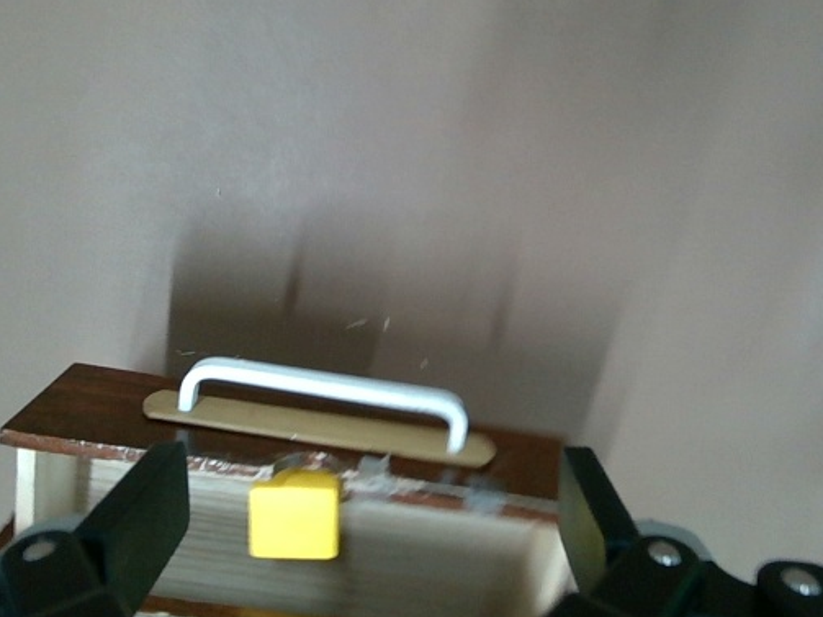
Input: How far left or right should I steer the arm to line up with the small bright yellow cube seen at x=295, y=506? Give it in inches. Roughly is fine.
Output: left: 2
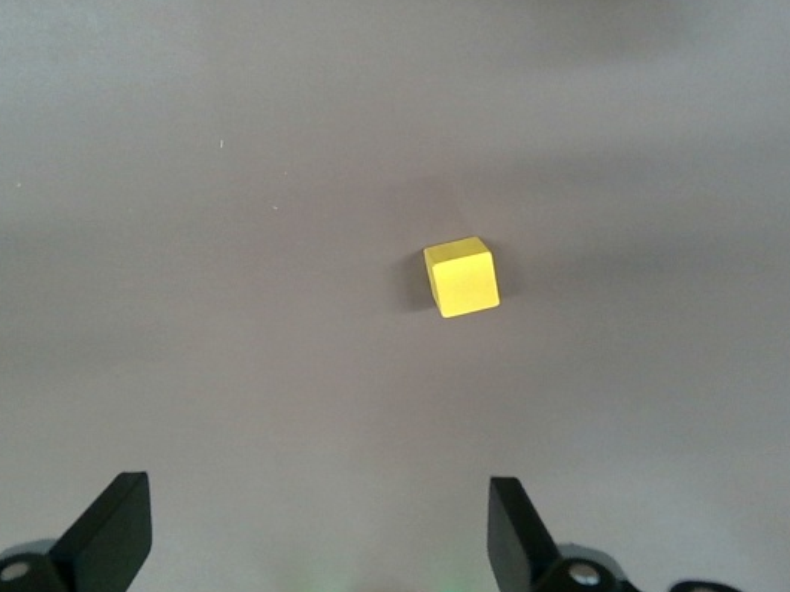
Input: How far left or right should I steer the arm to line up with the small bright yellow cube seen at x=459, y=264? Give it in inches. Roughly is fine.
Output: right: 4
